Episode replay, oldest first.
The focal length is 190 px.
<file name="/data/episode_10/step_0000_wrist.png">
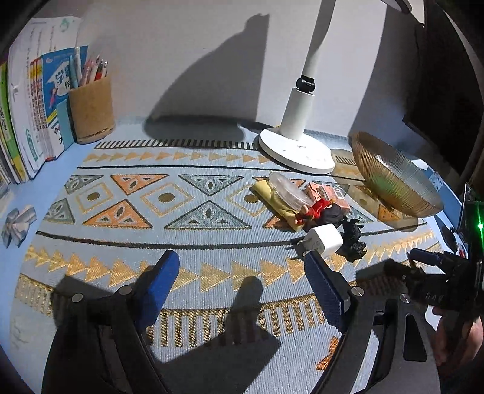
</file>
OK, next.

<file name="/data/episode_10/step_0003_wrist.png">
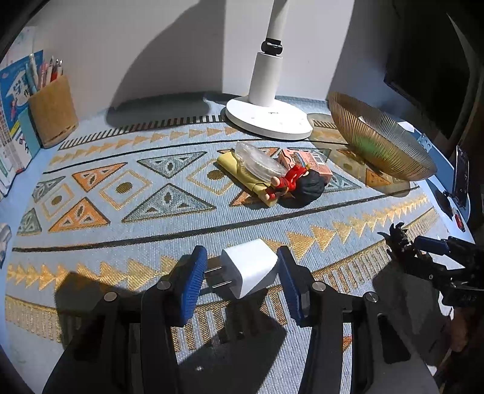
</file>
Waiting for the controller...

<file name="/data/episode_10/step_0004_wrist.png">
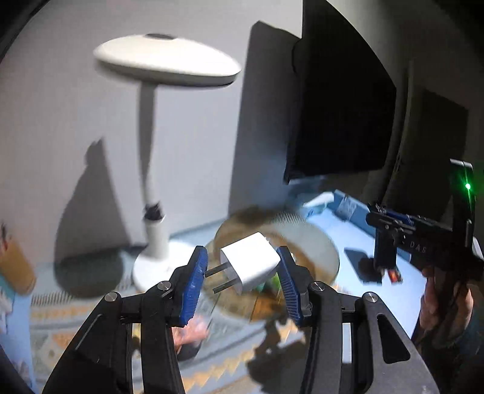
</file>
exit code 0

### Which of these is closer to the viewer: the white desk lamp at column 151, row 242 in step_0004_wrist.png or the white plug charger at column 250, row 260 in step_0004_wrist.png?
The white plug charger.

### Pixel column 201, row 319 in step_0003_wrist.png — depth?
About 10.2 cm.

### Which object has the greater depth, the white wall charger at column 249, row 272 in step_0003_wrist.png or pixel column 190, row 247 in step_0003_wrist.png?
Pixel column 190, row 247 in step_0003_wrist.png.

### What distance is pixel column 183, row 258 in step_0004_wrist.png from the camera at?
About 37.5 cm.

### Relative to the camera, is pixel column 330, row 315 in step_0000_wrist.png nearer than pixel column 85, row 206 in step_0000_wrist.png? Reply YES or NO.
YES.

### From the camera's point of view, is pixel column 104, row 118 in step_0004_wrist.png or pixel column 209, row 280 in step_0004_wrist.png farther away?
Pixel column 209, row 280 in step_0004_wrist.png.

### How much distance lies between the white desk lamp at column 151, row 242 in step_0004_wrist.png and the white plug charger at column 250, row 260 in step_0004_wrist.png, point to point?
About 29.2 cm.

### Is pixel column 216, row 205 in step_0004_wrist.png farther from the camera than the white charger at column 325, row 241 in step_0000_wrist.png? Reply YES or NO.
YES.

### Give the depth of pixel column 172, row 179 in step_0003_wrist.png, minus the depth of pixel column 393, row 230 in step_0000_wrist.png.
-4.6 cm.

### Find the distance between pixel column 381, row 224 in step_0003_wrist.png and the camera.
About 17.8 cm.

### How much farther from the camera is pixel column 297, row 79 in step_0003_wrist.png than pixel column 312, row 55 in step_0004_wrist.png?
5.4 cm.

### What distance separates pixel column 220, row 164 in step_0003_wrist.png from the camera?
About 19.8 cm.

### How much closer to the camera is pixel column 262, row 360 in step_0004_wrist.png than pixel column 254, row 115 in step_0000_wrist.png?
16.5 cm.

